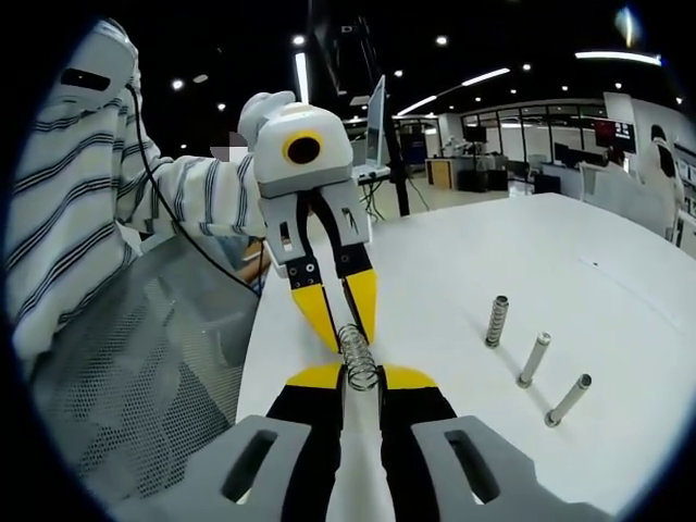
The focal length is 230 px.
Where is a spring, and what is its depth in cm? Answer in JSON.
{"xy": [361, 369], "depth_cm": 11.5}
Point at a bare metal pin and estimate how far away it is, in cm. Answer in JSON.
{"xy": [542, 343], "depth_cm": 12.5}
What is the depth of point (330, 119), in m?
0.134
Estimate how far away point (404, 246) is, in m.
0.470
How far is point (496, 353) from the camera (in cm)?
18.9
